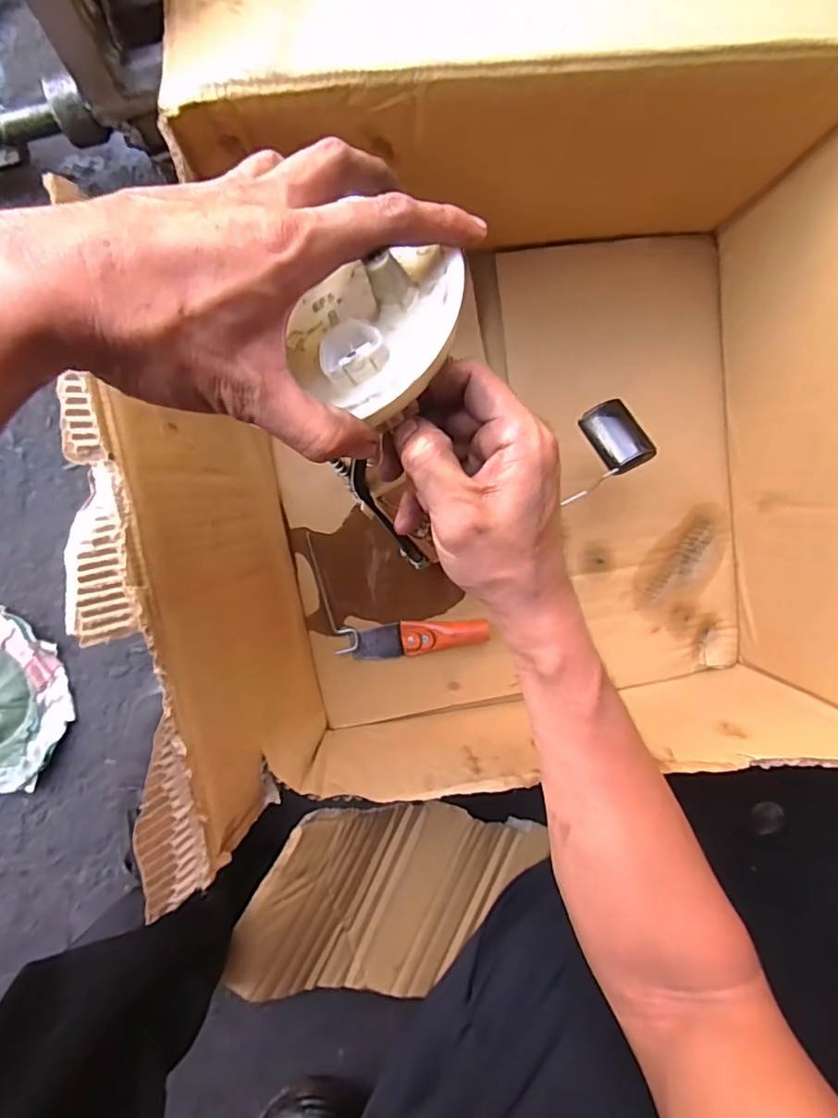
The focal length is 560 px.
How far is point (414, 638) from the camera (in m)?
0.502
